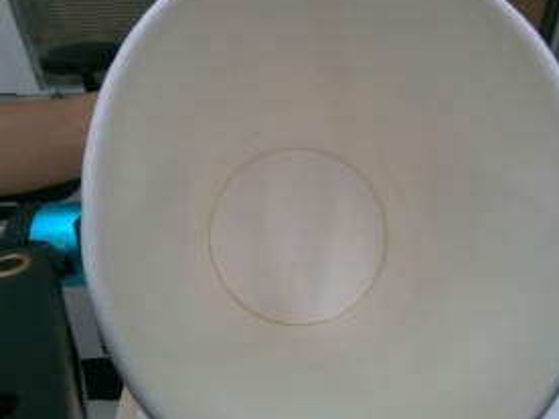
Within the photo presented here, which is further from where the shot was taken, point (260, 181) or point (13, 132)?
point (13, 132)

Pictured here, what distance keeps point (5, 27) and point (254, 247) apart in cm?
268.9

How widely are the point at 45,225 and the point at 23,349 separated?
34mm

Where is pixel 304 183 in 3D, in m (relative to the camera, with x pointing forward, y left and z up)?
(0.110, -0.006, 0.007)

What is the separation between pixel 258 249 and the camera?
4.35 inches

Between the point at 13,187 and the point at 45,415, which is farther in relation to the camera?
the point at 13,187

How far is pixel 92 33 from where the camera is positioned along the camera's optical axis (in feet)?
7.43

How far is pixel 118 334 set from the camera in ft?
0.21

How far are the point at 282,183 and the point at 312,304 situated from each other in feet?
0.10

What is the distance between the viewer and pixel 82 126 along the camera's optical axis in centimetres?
39.2

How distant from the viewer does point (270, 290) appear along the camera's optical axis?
0.11 m

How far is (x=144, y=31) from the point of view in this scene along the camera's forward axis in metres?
0.07

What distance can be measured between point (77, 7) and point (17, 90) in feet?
1.97

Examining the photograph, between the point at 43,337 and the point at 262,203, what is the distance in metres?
0.06

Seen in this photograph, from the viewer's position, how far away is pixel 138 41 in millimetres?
67

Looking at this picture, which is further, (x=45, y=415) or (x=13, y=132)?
(x=13, y=132)

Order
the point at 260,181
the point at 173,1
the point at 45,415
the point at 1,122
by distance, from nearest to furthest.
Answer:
the point at 45,415, the point at 173,1, the point at 260,181, the point at 1,122

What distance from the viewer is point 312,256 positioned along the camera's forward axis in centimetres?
11.2

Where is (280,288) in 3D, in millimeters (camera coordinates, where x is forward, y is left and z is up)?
(111, 0, -20)

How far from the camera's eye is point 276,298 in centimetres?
11.0

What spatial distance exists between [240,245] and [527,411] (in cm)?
6.7

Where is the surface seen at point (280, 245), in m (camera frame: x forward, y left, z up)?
(0.112, 0.000, -0.009)

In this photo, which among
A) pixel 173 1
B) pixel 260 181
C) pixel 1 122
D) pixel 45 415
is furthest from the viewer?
pixel 1 122
